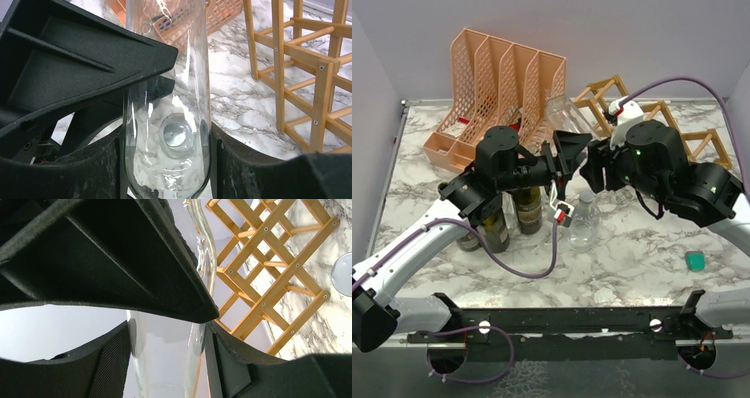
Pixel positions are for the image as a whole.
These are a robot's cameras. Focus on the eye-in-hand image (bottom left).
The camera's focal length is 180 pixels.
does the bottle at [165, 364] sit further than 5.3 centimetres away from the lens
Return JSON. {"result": true}
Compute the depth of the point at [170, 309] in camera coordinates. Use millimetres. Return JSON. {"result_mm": 93}
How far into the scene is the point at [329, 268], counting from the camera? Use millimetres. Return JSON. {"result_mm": 388}
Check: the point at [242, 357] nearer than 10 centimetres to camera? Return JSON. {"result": true}
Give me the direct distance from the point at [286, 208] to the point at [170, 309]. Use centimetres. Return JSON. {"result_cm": 37.5}
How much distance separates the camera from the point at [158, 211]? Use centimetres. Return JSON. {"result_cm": 6.2}
